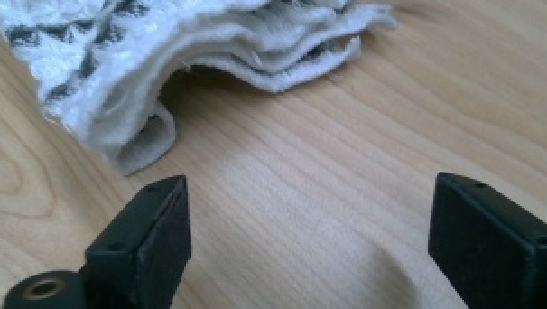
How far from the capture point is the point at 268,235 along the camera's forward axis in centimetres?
11.9

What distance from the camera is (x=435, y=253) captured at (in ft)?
0.342

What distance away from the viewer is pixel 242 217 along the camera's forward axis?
0.398 feet

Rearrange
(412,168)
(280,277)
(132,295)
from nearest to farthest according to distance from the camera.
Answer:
(132,295), (280,277), (412,168)

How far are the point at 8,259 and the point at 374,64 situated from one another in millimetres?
139

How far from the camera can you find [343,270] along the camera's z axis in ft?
0.377

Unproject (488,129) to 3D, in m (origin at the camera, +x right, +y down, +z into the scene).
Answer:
(0.080, -0.009, 0.145)

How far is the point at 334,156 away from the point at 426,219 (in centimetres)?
3.6

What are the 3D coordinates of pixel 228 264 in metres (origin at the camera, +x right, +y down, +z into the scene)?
(-0.013, 0.032, 0.113)

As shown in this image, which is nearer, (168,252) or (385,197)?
(168,252)

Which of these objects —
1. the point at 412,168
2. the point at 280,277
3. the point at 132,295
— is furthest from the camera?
the point at 412,168

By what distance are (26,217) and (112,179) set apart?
0.025m

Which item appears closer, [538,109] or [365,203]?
[365,203]

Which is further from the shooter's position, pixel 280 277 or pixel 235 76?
pixel 235 76

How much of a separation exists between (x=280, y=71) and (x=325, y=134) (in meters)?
0.029

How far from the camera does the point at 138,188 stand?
0.119 meters

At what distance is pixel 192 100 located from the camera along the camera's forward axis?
143 mm

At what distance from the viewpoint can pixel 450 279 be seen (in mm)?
85

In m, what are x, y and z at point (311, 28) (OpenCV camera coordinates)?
(0.014, -0.046, 0.146)

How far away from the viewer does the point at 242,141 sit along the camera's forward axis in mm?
135

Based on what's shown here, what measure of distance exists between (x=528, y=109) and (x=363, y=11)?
0.074 m

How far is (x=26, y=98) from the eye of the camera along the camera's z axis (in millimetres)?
134

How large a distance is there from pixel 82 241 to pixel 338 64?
10.6 cm
